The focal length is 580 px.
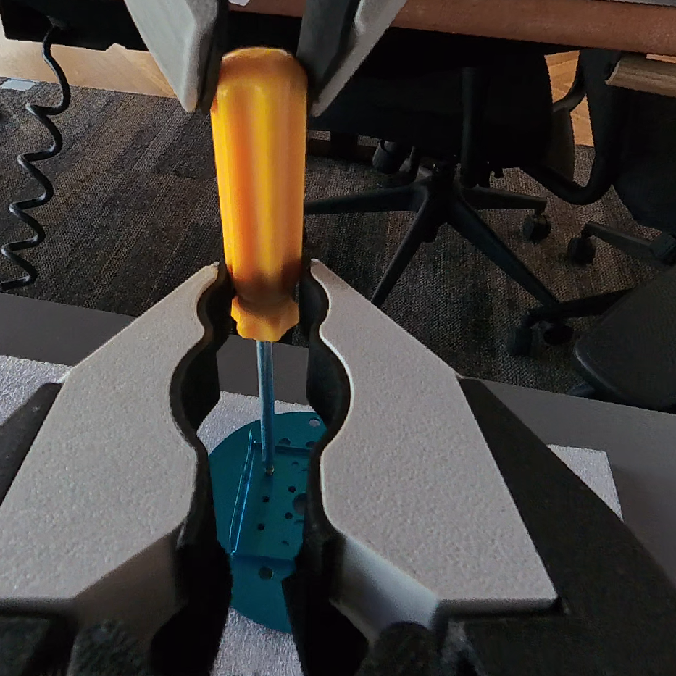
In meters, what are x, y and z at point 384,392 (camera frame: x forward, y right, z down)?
(0.095, 0.006, 0.008)

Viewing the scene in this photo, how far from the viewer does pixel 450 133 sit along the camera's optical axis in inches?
38.24

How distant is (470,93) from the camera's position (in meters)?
0.877

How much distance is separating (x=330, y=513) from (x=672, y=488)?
0.201 meters

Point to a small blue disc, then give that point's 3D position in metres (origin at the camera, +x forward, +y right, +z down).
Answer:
[260, 597], at (0.180, -0.026, 0.080)

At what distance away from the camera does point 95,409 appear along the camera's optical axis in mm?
86

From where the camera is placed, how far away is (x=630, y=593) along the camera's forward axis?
7.0 centimetres

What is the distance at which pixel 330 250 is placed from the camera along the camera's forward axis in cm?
144.6

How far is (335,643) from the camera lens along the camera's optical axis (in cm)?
17.4

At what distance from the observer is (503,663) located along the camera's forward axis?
62mm

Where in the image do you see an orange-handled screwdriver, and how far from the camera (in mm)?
(258, 190), 111 mm

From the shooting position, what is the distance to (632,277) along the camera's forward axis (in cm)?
149.0

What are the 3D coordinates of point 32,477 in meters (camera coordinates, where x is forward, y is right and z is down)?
(0.075, -0.042, 0.019)

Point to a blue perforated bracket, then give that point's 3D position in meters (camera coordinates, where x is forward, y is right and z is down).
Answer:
(269, 498), at (0.202, -0.025, 0.055)
